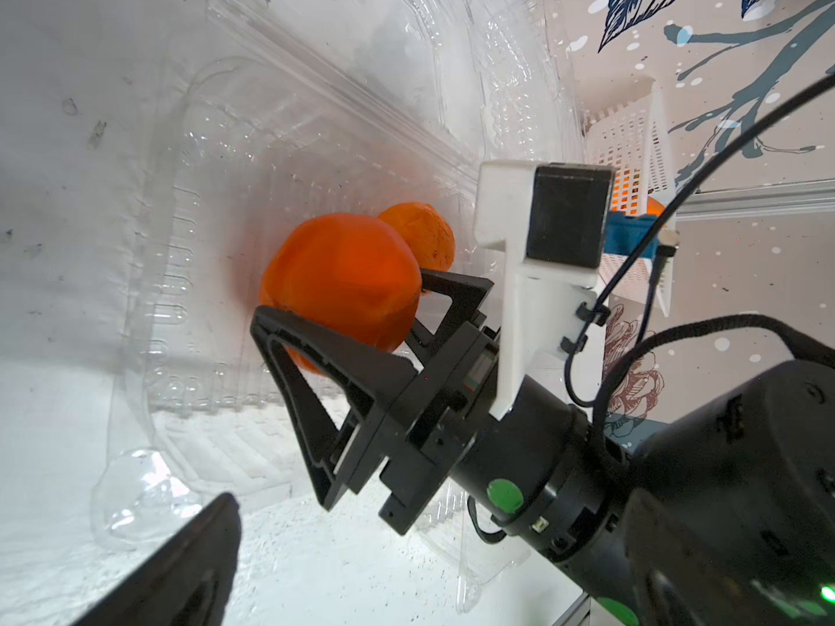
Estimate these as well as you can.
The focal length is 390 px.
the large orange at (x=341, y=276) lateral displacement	37 mm left
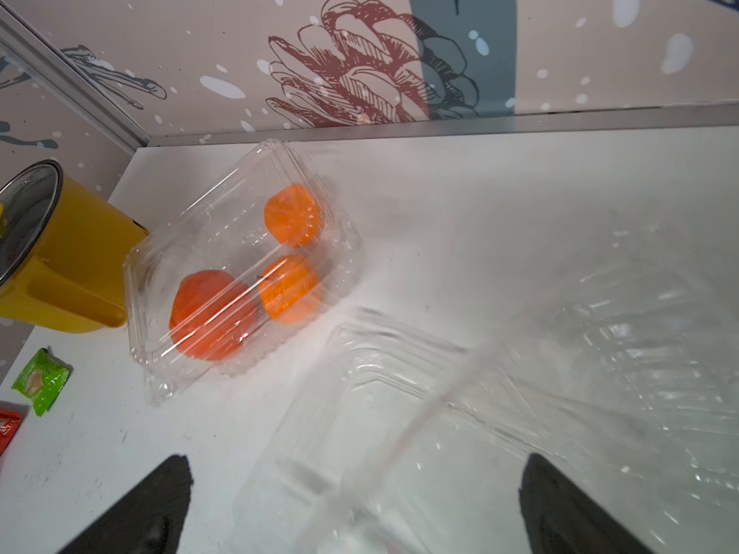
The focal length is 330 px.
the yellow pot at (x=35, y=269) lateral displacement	300 mm left
